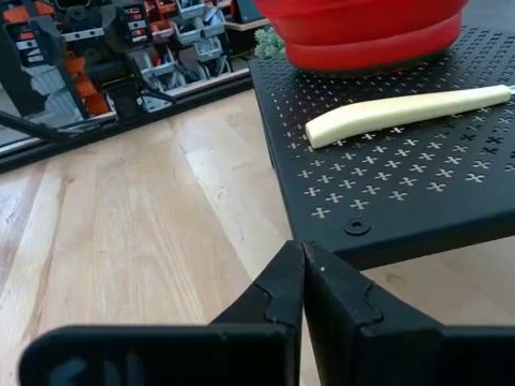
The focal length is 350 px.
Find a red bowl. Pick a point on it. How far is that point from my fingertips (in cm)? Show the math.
Where the fingertips would meet: at (299, 255), depth ~ 10.9 cm
Red bowl: at (351, 35), depth ~ 22.8 cm
Forward = object depth - fingertip depth = 22.8 - 10.9 = 11.9 cm
Right of the fingertips ~ 4.6 cm
Down from the fingertips ~ -12.4 cm
Straight-line distance = sqrt(forward**2 + right**2 + down**2) = sqrt(11.9**2 + 4.6**2 + (-12.4)**2) = 17.8 cm
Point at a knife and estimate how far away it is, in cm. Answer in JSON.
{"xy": [357, 118], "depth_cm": 17.9}
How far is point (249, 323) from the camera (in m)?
0.058
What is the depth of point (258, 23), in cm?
225.7
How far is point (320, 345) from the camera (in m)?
0.081
